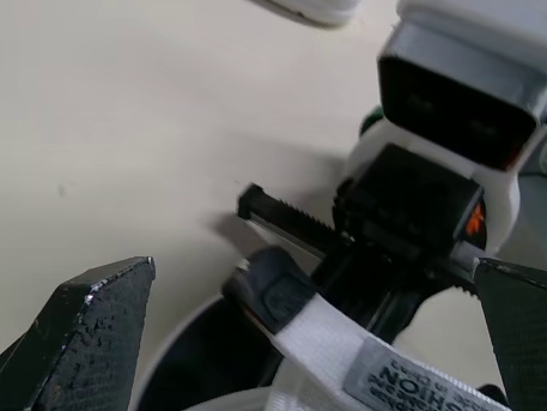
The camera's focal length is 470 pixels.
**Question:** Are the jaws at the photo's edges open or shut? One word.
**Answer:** Open

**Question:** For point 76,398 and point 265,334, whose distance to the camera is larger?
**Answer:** Point 265,334.

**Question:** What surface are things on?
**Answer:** They are on a plain, off-white surface.

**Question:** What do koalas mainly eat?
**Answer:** Koalas mainly eat eucalyptus leaves.

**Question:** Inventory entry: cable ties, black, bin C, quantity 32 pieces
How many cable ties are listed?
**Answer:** The entry lists 32 pieces.

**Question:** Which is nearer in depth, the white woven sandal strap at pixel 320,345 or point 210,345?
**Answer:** The white woven sandal strap at pixel 320,345.

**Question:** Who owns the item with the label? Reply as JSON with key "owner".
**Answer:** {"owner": "can't tell from the photo"}

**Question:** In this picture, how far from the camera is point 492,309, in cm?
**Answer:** 9 cm.

